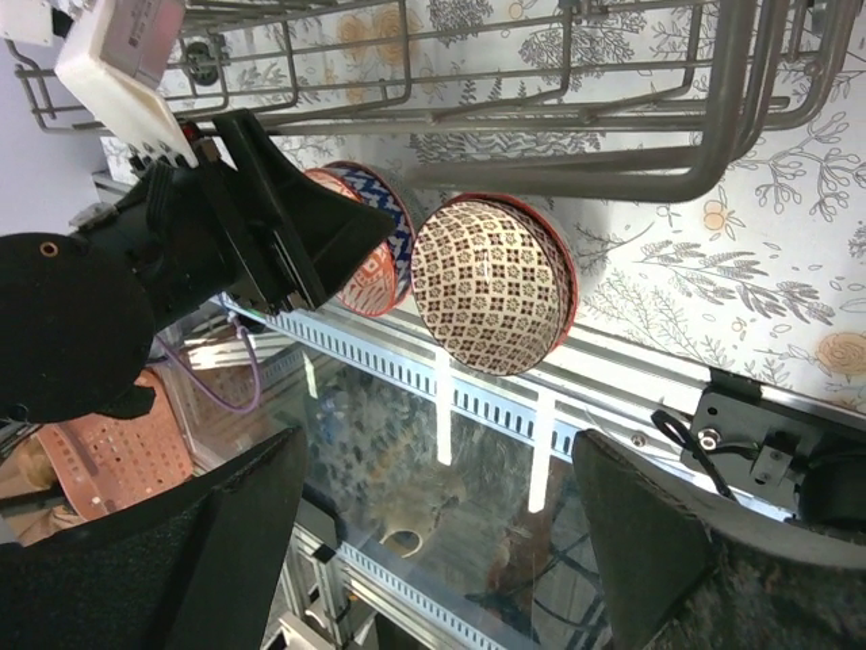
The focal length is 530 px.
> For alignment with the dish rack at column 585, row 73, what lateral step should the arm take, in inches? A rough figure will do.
Roughly 3 inches to the right for the dish rack at column 585, row 73.
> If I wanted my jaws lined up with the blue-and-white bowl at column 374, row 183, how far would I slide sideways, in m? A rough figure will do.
0.04 meters to the left.
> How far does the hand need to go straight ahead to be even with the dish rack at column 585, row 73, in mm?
Around 240 millimeters forward.
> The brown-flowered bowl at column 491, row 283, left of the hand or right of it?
It's right for the brown-flowered bowl at column 491, row 283.
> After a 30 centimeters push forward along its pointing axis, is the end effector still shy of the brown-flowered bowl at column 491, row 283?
No.
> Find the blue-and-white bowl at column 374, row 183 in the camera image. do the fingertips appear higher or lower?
In the camera image, the fingertips appear lower than the blue-and-white bowl at column 374, row 183.
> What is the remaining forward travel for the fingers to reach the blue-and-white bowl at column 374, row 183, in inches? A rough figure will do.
It's 9 inches.
